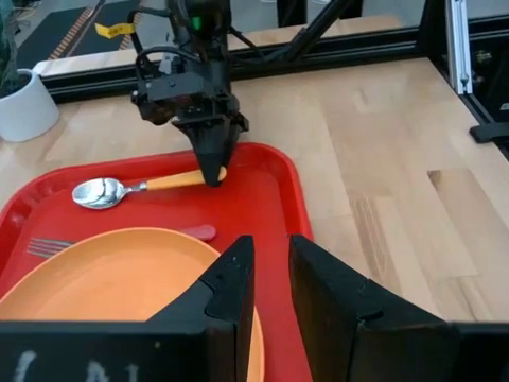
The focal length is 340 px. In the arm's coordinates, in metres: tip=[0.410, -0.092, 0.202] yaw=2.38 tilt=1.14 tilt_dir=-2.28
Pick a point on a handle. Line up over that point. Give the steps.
Handle: at (181, 177)
Where the gripper would land: below the picture
Error right in the picture ≈ -0.104 m
Error up in the picture ≈ 0.246 m
Picture right, in the arm's axes = (cos(yaw), sin(yaw)) = (cos(2.38), sin(2.38)) = (-0.724, 0.690)
Picture up, in the arm's axes = (-sin(yaw), cos(yaw)) = (-0.690, -0.724)
Move = error right × picture right + error up × picture up = -0.104 × (-0.724, 0.690) + 0.246 × (-0.690, -0.724) = (-0.094, -0.250) m
Goal = tip + move = (0.410, -0.092) + (-0.094, -0.250) = (0.316, -0.342) m
Distance to move = √((-0.094)² + (-0.250)²) = 0.267 m
Lined up before moving (within 0.02 m)? 0.267 ≥ 0.02, so no
